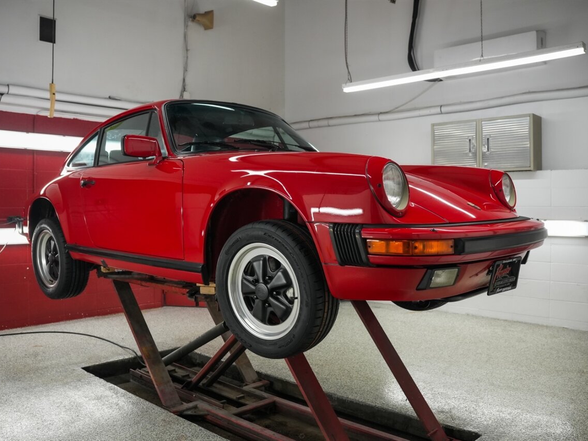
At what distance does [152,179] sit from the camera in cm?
233

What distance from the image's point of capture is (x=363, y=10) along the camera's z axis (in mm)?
7311

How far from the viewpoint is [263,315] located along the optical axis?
75.3 inches

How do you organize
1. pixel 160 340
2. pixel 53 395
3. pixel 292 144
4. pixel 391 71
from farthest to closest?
pixel 391 71
pixel 160 340
pixel 53 395
pixel 292 144

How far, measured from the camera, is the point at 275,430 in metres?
3.59

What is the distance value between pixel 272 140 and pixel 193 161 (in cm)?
52

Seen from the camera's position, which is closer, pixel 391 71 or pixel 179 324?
pixel 179 324

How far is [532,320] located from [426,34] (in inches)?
148

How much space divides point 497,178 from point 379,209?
38.8 inches

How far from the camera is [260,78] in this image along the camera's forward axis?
25.5ft

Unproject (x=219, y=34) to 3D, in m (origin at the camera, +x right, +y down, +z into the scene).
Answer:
(-1.04, -2.58, 7.17)

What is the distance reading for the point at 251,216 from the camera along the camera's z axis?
2.25 m

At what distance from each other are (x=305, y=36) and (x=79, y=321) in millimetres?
5218

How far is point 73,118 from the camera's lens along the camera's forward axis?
221 inches

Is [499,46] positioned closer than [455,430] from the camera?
No

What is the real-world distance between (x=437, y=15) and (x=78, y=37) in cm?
434

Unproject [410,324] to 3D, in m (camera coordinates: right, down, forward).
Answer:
(1.24, 1.11, 5.58)

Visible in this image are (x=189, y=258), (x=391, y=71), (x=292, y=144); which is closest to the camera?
(x=189, y=258)

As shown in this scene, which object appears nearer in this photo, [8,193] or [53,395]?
[53,395]

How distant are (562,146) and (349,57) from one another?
3.17 metres

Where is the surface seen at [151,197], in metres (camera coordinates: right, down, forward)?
(-0.64, -0.11, 2.33)

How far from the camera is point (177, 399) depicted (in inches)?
135

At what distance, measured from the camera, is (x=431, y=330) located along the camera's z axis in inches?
208
